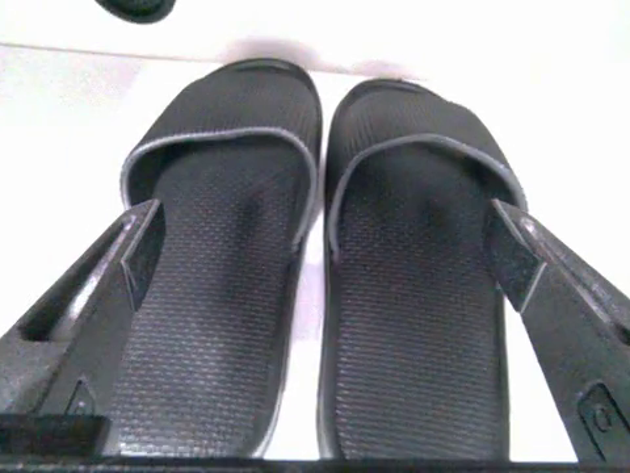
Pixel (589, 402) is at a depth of 0.084 m.
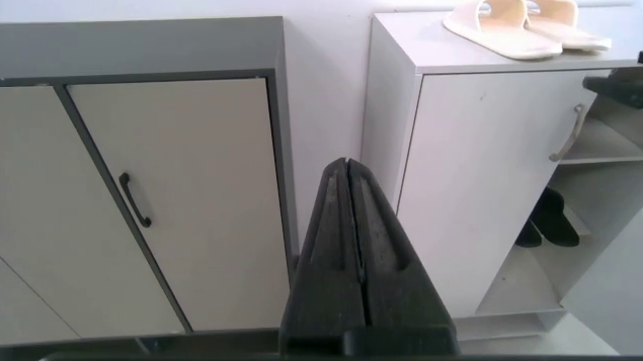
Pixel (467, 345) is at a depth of 0.860 m.
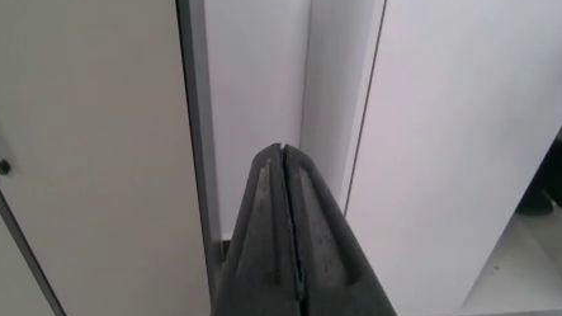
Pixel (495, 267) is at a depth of 0.814 m.
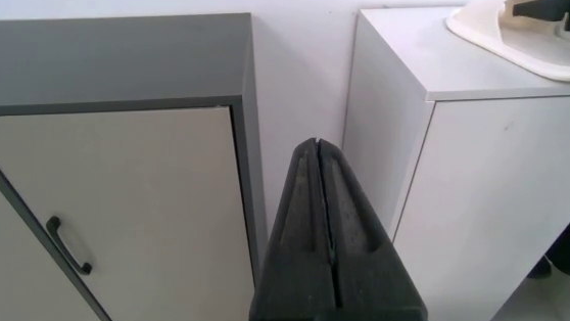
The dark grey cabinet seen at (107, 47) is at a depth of 0.346 m.
